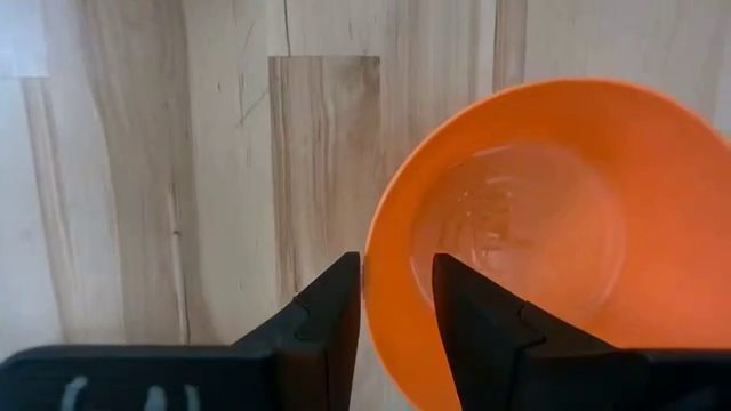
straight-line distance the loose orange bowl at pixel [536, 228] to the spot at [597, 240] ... 24 millimetres.
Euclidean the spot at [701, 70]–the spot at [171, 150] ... 214 millimetres.
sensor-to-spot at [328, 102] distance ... 146 millimetres.
